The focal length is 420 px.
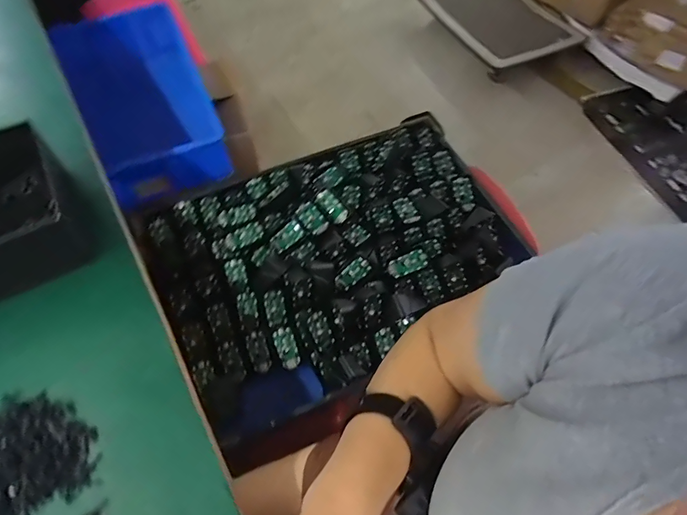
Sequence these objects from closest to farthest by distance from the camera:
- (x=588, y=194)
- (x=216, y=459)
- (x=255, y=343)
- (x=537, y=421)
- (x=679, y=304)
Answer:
(x=679, y=304)
(x=537, y=421)
(x=216, y=459)
(x=255, y=343)
(x=588, y=194)

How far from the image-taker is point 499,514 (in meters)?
0.228

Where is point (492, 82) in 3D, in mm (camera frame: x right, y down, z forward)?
(577, -675, 1621)

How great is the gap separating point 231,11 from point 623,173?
172.7cm

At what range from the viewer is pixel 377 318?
0.658 meters

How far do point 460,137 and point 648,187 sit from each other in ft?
1.986

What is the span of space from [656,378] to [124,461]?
16.76 inches

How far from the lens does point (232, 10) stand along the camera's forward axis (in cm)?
189.9

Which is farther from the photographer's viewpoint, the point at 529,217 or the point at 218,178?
the point at 529,217

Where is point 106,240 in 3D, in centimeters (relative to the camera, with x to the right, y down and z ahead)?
(-30.2, -2.2, 53.9)

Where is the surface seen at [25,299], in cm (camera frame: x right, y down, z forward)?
(-36.3, 4.8, 48.5)

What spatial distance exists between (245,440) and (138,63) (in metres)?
1.145

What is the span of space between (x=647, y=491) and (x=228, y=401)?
55.7 centimetres

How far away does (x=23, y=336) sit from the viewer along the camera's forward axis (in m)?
0.461

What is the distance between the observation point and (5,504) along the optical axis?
368mm

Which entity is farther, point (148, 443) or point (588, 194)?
point (588, 194)

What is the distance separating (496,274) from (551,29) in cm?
138.9

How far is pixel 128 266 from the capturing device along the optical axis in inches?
20.70

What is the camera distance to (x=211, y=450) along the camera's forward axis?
1.330 feet

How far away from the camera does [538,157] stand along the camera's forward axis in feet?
4.629

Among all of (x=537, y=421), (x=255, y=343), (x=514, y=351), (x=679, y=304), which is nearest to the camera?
(x=679, y=304)

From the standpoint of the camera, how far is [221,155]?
100.8cm

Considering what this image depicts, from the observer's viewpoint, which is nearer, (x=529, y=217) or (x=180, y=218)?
(x=180, y=218)
